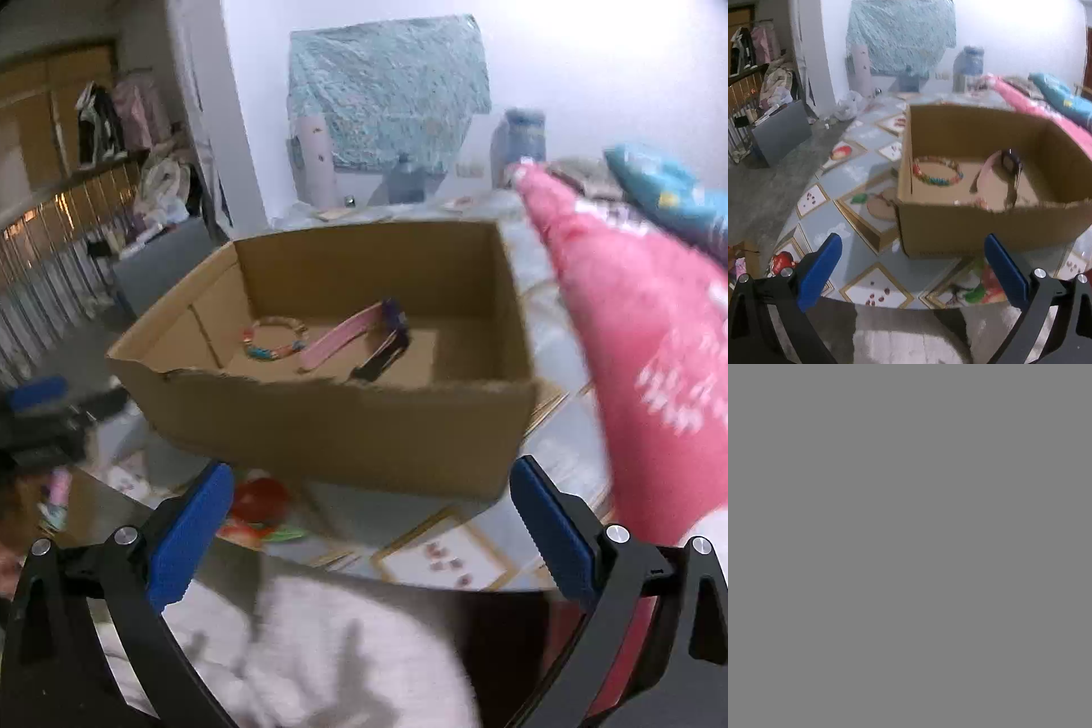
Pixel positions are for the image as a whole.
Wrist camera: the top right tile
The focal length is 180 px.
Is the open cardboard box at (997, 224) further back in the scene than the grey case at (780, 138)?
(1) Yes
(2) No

2

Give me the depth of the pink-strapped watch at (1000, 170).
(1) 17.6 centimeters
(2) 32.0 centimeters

2

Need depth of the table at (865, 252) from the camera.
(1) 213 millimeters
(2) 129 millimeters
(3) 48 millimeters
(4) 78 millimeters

1

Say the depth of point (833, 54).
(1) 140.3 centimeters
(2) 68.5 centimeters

1

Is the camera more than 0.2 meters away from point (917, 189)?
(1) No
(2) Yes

2

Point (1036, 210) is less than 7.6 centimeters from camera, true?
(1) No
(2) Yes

1

